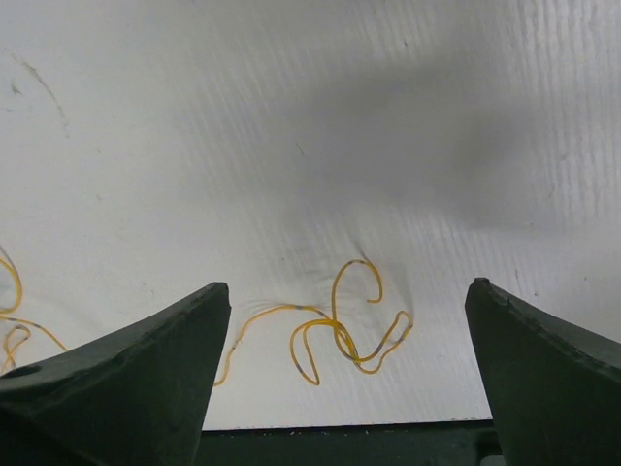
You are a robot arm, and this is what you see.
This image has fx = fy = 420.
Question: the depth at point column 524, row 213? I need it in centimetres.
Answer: Around 16.3 centimetres.

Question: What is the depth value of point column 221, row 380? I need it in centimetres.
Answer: Point column 221, row 380 sits about 26.8 centimetres away.

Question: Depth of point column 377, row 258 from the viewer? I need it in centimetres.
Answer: Roughly 19.4 centimetres.

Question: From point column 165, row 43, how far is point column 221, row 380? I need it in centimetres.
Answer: Somewhere around 19.3 centimetres.

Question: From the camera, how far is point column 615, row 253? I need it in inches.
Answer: About 6.3 inches from the camera.

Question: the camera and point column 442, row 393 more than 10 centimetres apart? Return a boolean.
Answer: true

